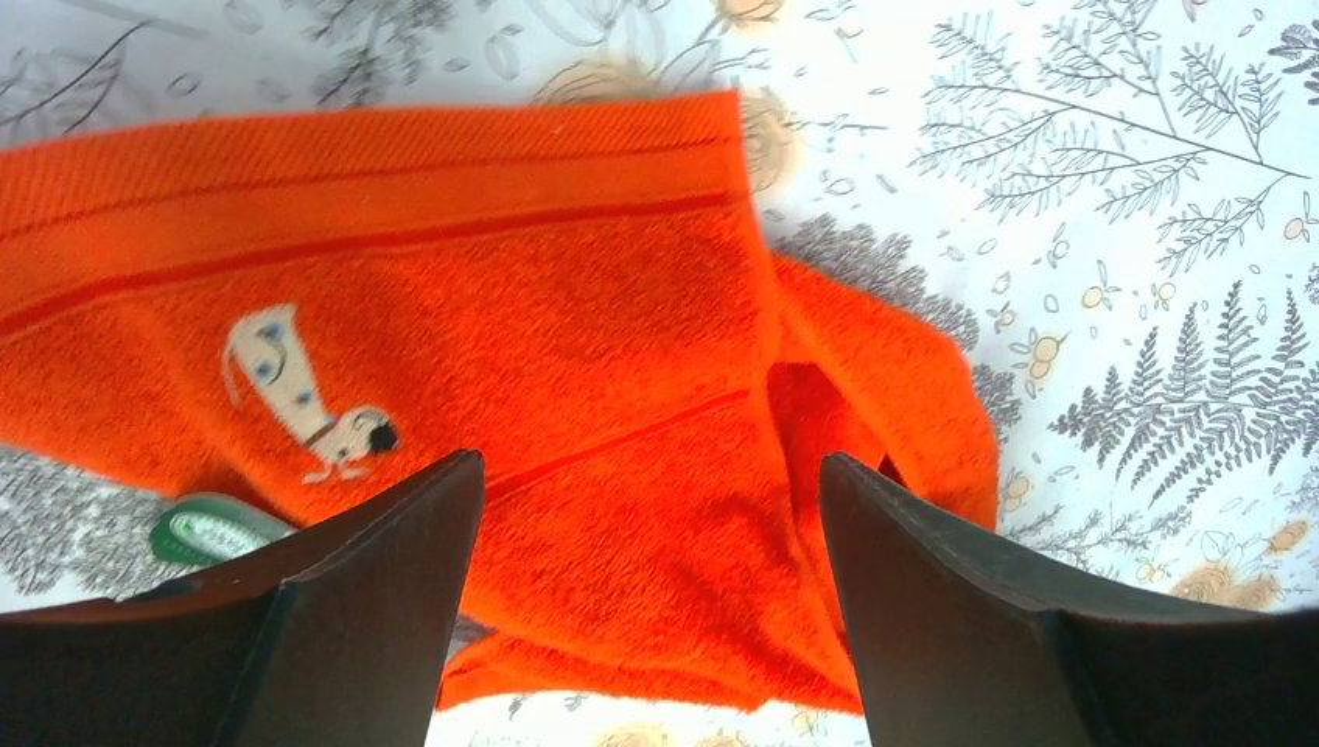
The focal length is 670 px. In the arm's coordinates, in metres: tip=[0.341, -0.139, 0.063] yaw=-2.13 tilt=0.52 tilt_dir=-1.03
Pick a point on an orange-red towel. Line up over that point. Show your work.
Orange-red towel: pixel (327, 296)
Going straight down, the gripper lands at: (610, 382)
Error right in the image ≈ -0.072 m
Error up in the image ≈ 0.030 m
Image right, in the arm's axes = (cos(yaw), sin(yaw)) = (cos(-2.13), sin(-2.13)) = (-0.531, -0.848)
Image up, in the arm's axes = (-sin(yaw), cos(yaw)) = (0.848, -0.531)
Move = error right × image right + error up × image up = -0.072 × (-0.531, -0.848) + 0.030 × (0.848, -0.531) = (0.064, 0.045) m
New position = tip + move = (0.341, -0.139) + (0.064, 0.045) = (0.405, -0.094) m
Length of the move = √(0.064² + 0.045²) = 0.078 m
Already lined up (within 0.02 m)? 0.078 ≥ 0.02, so no
